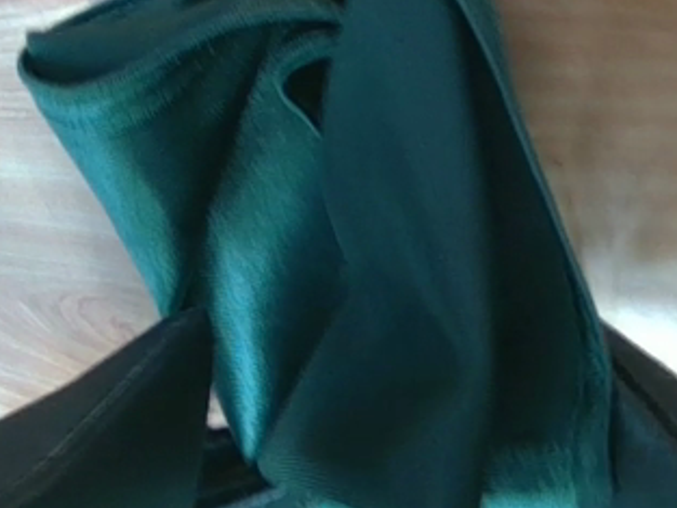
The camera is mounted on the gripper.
Am I right that the spot at (x=440, y=325) is closer to the camera than the spot at (x=44, y=392), or not? -> Yes.
depth from camera for the spot at (x=284, y=193) -> About 143 mm.
Seen from the camera, which is farther off, the spot at (x=362, y=264) or the spot at (x=245, y=338)? -> The spot at (x=245, y=338).
Work out whether the spot at (x=96, y=57) or the spot at (x=83, y=258) is the more distant one. -> The spot at (x=83, y=258).
Next, the distance between the spot at (x=245, y=338) and the spot at (x=96, y=57). -> About 50 mm.
